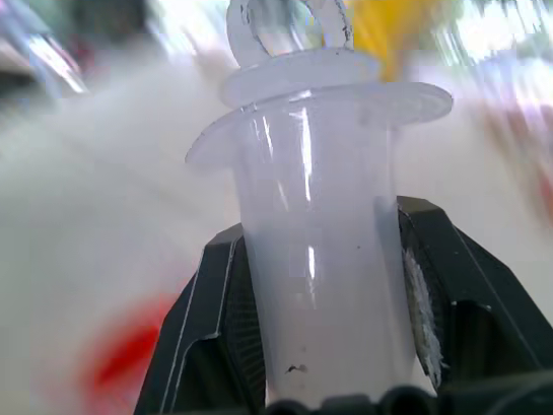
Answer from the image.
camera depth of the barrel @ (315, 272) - 8 centimeters.
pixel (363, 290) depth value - 8 centimeters.
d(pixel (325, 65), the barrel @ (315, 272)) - 4 centimeters.
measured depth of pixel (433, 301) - 7 centimeters.
